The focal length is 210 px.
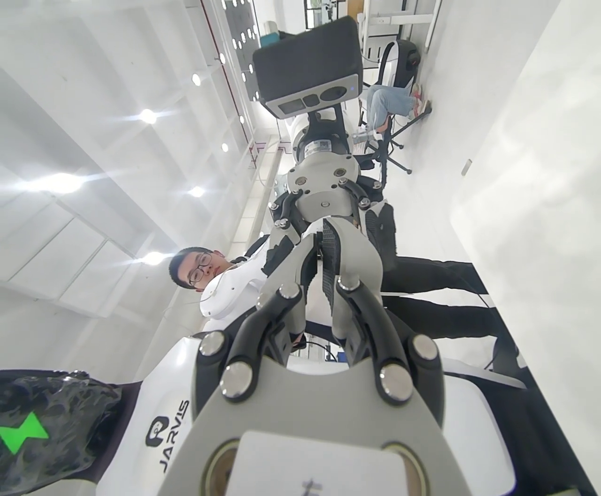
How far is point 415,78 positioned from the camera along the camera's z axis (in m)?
2.244

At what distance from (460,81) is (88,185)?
478.5 centimetres

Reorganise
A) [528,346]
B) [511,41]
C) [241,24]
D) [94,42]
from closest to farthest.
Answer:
[528,346]
[511,41]
[94,42]
[241,24]

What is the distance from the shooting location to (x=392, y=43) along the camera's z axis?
2.216m

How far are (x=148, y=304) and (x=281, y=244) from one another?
491.1cm

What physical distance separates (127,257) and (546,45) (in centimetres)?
496.2

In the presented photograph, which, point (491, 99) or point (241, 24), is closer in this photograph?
point (491, 99)

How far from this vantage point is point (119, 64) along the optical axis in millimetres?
3307

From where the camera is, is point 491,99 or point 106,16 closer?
point 491,99

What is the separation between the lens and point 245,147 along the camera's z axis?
6.098 m

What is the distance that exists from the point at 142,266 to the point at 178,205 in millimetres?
1277

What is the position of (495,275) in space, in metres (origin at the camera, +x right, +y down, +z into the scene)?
(0.317, 0.078, 0.376)

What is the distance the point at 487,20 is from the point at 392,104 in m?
0.816

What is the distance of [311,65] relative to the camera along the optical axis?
0.118 metres

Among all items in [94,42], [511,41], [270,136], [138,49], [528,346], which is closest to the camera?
[528,346]

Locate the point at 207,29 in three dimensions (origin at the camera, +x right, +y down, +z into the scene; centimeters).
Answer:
(-247.6, -450.3, 465.5)

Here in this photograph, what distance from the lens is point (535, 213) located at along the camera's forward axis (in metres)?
0.306

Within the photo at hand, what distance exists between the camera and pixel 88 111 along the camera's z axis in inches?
118.87

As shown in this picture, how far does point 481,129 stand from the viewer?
129.0cm

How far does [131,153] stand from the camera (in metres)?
3.511

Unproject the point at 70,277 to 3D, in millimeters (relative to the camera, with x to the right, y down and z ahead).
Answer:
(-3628, 666, 3056)

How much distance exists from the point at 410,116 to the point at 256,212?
436.2 cm

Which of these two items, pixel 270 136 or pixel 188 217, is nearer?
pixel 188 217
